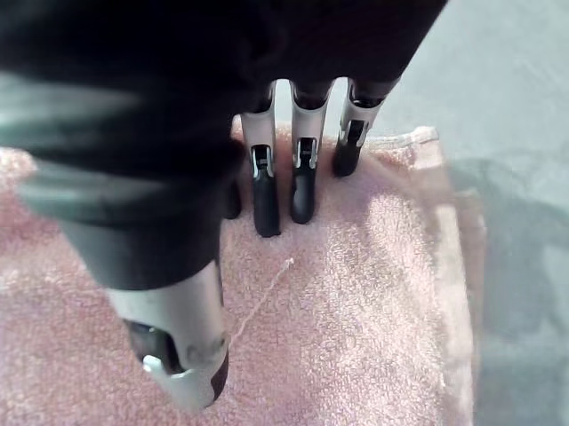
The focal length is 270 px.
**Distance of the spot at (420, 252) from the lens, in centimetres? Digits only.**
17.8

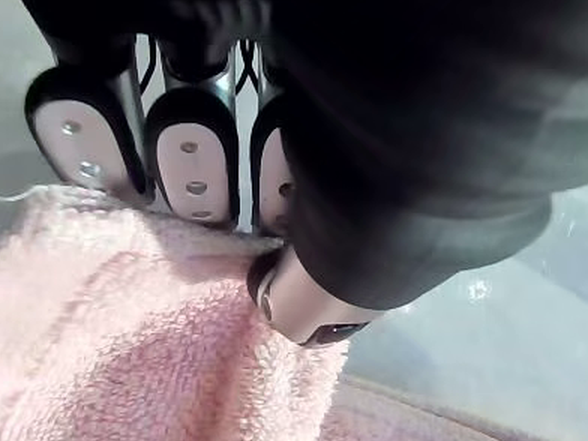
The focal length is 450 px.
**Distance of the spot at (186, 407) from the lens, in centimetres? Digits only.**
9.6

